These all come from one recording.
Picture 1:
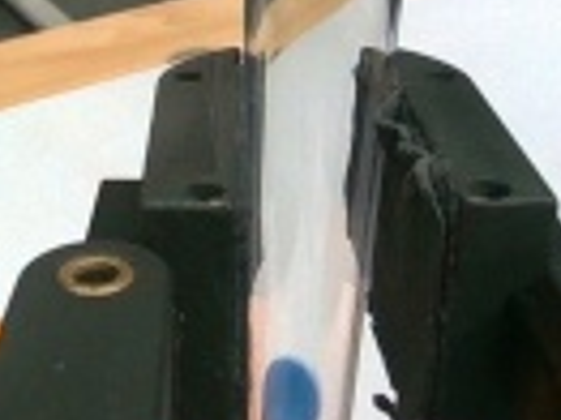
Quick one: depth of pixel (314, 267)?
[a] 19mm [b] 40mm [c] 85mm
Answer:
[c]
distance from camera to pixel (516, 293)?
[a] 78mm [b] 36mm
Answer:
[a]
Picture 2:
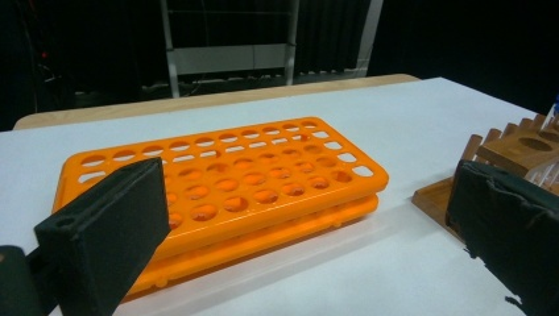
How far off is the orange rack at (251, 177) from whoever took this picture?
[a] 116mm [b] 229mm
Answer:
[b]
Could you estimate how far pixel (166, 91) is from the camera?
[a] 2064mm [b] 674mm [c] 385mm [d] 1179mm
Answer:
[a]
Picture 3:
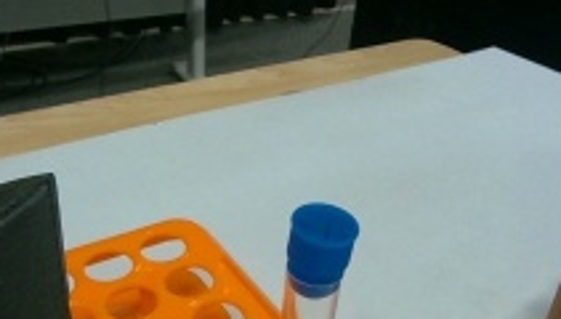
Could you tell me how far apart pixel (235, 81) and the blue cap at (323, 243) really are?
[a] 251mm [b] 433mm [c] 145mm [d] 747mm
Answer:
[b]
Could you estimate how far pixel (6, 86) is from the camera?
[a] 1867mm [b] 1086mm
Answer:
[a]
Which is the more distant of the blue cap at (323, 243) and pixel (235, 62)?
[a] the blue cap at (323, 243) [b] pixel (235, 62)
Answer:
[b]
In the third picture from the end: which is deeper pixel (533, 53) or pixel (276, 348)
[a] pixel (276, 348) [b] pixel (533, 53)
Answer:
[b]
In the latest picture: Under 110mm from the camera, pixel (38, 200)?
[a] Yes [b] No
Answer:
[a]
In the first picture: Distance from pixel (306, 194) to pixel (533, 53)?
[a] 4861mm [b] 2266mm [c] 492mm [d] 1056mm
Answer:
[c]
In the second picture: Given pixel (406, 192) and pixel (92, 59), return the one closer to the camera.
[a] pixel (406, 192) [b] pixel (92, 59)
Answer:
[a]
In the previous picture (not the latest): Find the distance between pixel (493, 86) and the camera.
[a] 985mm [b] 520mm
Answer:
[a]
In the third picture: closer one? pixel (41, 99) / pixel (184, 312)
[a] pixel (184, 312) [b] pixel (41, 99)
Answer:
[a]
